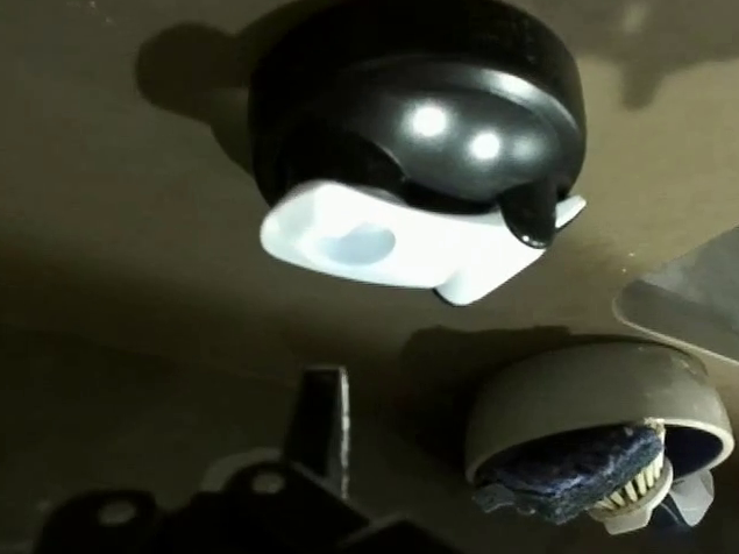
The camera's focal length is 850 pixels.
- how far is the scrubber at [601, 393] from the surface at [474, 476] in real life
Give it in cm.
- I get 8.1 cm.
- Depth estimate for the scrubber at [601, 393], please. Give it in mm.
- It's 372 mm away.
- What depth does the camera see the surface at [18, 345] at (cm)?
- Approximately 35.7 cm.
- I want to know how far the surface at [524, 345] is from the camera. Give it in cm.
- Its depth is about 39.2 cm.
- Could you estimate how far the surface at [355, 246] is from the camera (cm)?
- About 21.8 cm.
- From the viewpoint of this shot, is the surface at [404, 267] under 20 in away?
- Yep
